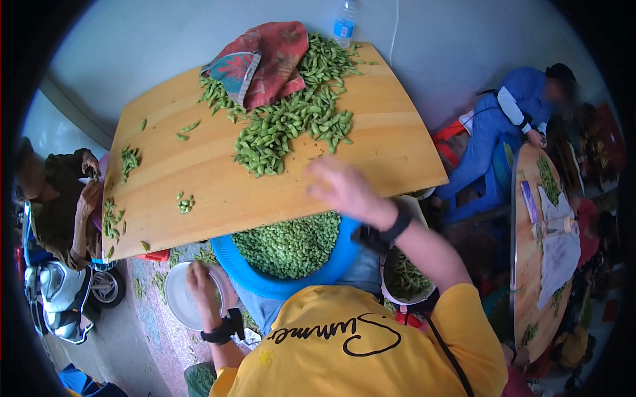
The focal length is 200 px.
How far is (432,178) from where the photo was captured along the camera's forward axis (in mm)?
442

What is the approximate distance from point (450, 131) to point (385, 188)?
1184 mm

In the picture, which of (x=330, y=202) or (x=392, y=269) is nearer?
(x=330, y=202)

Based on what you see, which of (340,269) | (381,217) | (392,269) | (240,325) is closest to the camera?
(381,217)

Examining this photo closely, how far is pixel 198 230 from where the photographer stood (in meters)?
0.367

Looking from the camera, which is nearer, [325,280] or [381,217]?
[381,217]

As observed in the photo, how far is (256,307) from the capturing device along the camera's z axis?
1.653 ft

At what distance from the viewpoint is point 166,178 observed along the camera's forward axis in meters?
0.374

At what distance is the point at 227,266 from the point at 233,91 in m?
0.438

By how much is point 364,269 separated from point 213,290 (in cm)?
38.6

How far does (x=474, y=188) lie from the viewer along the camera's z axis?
125.6cm

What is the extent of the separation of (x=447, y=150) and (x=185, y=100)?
1.458m

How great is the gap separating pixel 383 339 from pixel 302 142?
395 mm

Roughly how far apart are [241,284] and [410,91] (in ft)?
4.878

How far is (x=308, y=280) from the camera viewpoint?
575 millimetres

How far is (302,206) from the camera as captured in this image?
40.1 cm

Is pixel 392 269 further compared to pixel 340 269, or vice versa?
pixel 392 269

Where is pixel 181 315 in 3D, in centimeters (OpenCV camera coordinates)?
(-59.5, 43.3, 62.7)

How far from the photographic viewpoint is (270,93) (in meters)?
0.399

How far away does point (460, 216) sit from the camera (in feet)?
3.485

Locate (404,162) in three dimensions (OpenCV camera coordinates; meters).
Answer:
(0.192, -0.120, 0.441)

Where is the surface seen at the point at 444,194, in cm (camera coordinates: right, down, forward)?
(78.8, -12.5, 113.9)

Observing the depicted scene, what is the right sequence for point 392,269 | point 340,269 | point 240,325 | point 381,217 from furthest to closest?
point 392,269 → point 340,269 → point 240,325 → point 381,217
